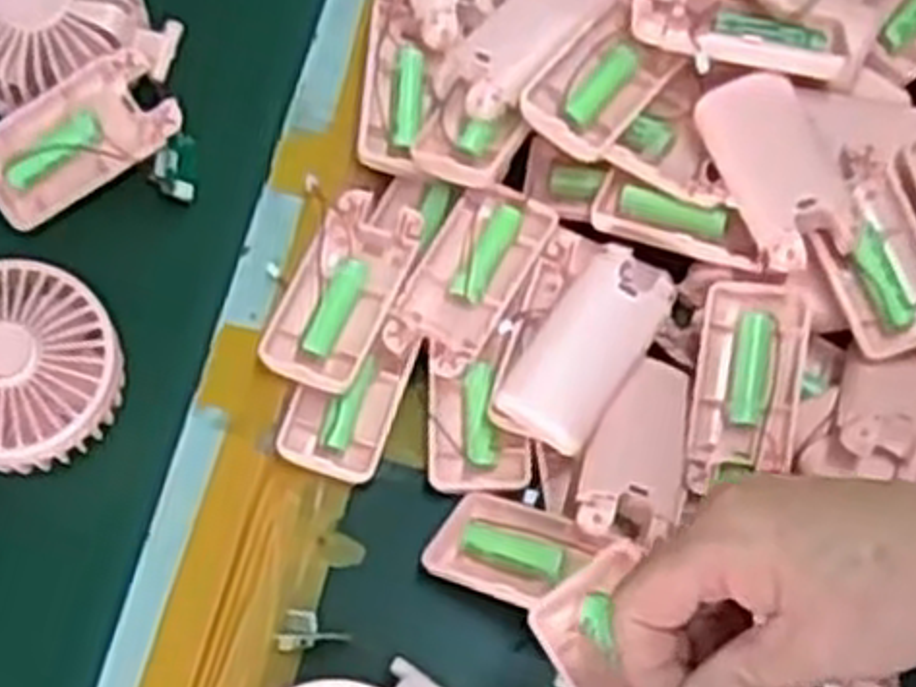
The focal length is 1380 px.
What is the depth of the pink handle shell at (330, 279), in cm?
61.0
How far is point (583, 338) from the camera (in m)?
0.58
